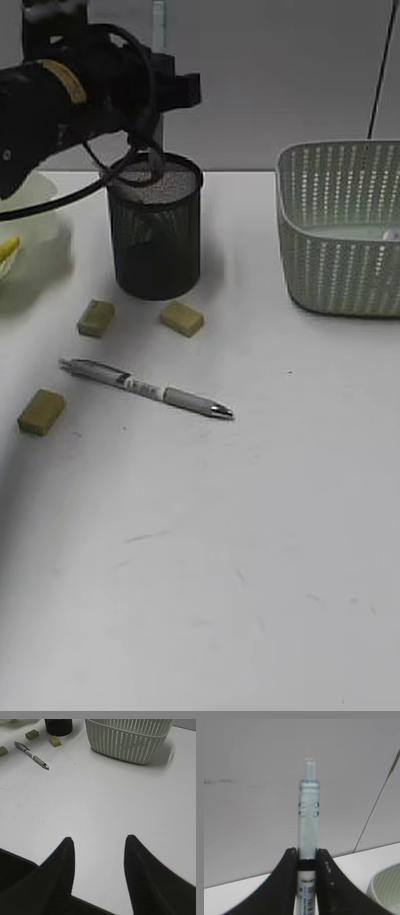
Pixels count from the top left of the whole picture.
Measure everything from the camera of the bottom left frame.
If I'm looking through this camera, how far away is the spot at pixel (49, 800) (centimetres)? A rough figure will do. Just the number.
44
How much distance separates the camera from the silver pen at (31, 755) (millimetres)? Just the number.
518
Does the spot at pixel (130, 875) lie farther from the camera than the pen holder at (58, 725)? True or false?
false
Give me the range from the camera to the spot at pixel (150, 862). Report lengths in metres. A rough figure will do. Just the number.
0.09
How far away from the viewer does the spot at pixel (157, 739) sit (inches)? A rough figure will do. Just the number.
17
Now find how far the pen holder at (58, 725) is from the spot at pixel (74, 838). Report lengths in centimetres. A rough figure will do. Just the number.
35
